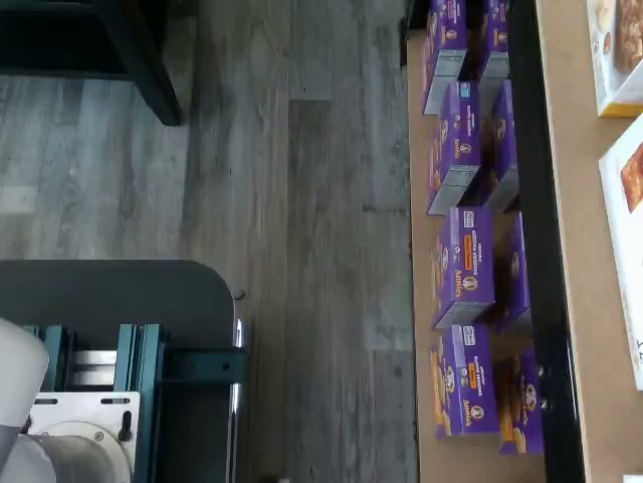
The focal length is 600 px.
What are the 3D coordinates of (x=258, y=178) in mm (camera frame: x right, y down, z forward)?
(-139, -143, 1174)

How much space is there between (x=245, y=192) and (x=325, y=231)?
0.570ft

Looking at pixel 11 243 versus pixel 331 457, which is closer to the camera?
pixel 331 457

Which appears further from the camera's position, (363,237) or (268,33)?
(268,33)

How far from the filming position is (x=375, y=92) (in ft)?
3.98

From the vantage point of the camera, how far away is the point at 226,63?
124.5 cm

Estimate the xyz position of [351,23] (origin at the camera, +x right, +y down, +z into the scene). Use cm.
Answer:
(4.3, -47.2, 125.9)

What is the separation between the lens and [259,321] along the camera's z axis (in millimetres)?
1097

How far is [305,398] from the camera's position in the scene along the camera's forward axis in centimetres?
105.7

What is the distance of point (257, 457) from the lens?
103.4 centimetres

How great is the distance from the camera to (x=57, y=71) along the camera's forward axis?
46.51 inches

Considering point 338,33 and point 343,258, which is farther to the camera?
point 338,33

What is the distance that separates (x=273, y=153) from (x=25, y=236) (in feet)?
1.63

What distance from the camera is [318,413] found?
3.443 ft

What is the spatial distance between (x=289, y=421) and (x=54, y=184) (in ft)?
2.11

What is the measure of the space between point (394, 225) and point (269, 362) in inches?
13.41

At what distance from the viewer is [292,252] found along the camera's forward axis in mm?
1131

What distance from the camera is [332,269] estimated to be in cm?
111.8

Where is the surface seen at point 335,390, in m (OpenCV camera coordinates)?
(0.009, 0.241, 1.058)

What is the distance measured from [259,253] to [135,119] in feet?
1.25

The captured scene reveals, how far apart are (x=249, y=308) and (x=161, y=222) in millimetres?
241
